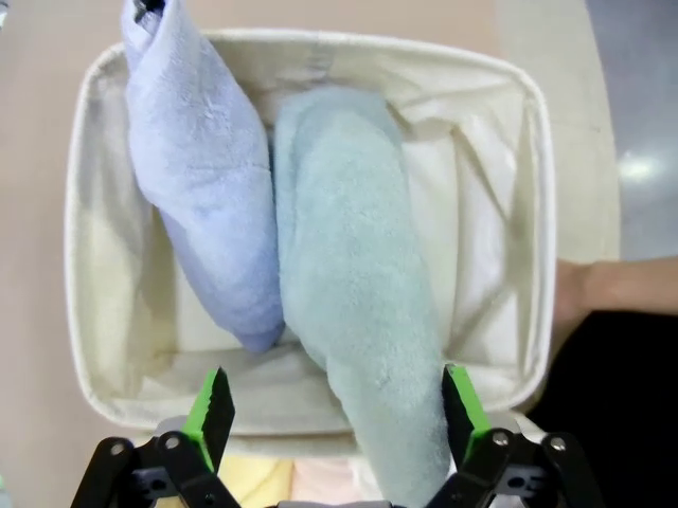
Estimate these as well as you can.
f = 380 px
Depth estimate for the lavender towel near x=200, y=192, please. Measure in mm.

~184 millimeters

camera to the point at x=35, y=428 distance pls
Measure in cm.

~29.6 centimeters

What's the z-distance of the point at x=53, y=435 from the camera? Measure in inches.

~11.8 inches

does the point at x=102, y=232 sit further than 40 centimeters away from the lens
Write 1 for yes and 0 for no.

0

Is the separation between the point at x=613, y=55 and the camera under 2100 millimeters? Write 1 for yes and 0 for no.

1

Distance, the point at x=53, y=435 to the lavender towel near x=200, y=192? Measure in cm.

~34.2 centimeters

